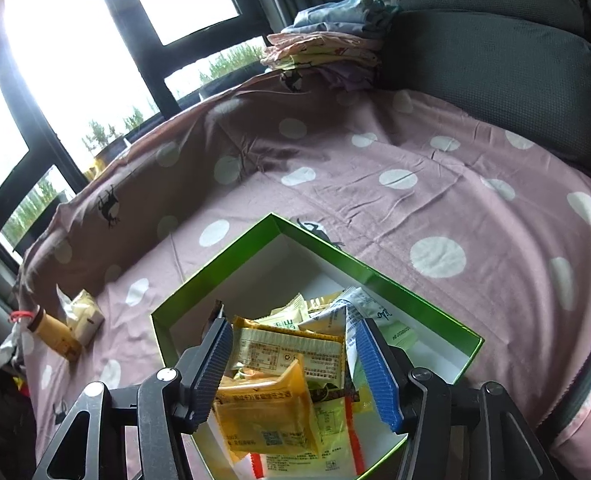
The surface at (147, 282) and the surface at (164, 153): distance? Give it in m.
0.326
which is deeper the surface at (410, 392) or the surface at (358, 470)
surface at (358, 470)
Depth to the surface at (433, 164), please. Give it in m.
0.412
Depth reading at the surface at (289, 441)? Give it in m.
0.128
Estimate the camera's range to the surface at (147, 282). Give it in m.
0.460
